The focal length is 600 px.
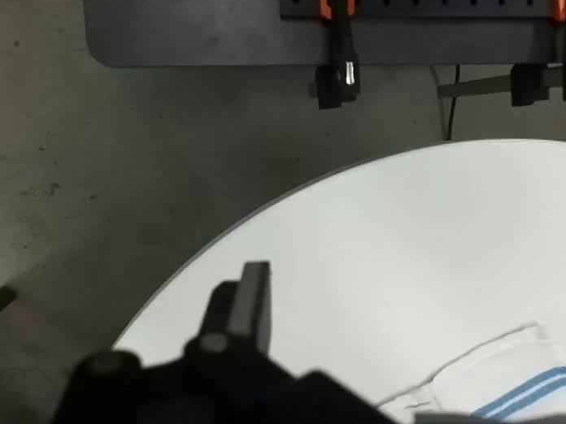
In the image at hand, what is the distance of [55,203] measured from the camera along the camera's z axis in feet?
4.173

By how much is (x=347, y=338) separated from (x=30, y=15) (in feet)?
3.250

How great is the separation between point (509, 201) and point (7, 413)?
1.216m

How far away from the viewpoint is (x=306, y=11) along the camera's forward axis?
50.7 cm

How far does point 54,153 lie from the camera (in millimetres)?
1256

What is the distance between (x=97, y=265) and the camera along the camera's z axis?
1297mm

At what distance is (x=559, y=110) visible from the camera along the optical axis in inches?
52.56

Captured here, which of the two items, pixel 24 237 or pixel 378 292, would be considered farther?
pixel 24 237

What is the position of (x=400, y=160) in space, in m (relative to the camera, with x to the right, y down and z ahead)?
(0.108, -0.047, 0.540)

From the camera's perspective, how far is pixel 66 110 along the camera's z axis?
1243 millimetres

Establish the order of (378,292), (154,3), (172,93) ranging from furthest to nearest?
(172,93) → (378,292) → (154,3)

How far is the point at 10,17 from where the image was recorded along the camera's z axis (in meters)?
1.205

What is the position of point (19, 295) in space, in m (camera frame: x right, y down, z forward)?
(-0.554, 0.177, 1.297)

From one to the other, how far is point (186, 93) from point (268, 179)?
0.247 meters

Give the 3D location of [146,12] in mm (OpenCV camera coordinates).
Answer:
(-113, -166, 506)

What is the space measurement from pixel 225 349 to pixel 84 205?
1232mm

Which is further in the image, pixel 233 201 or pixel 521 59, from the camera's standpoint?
pixel 233 201

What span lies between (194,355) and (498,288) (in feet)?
1.671

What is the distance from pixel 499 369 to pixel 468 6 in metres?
0.346

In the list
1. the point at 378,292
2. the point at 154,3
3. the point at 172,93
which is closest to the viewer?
the point at 154,3

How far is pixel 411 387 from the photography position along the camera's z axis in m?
0.573

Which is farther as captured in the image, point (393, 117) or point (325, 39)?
point (393, 117)

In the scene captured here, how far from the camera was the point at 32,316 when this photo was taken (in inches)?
51.41
